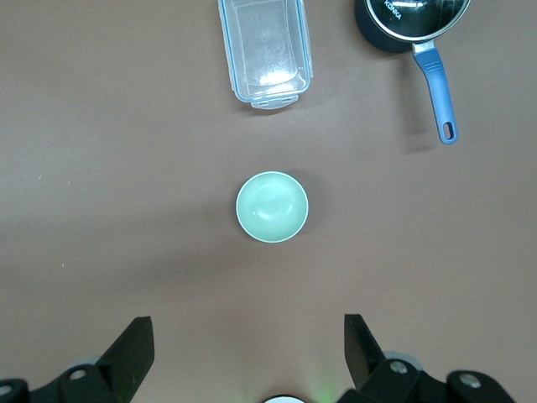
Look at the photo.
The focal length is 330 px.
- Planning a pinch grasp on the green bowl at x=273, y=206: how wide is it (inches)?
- It's about 5.4 in across.
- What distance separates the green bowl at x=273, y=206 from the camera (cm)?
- It's 64.1 cm away.
